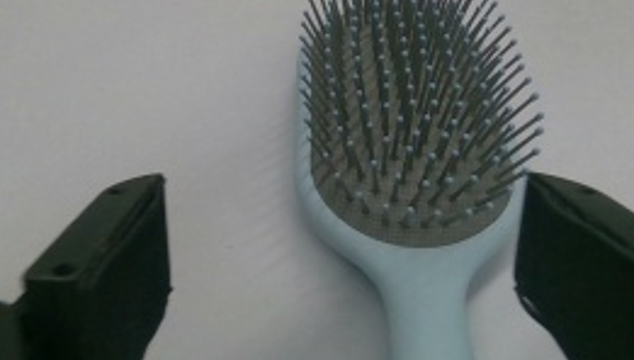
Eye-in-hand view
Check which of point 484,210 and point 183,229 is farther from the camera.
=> point 183,229
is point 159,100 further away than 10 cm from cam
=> yes
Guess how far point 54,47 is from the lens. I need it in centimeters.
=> 22.5 cm
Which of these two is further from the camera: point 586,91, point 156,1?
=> point 156,1
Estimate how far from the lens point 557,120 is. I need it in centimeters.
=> 19.5 cm
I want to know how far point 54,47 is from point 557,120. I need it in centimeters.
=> 20.7 cm
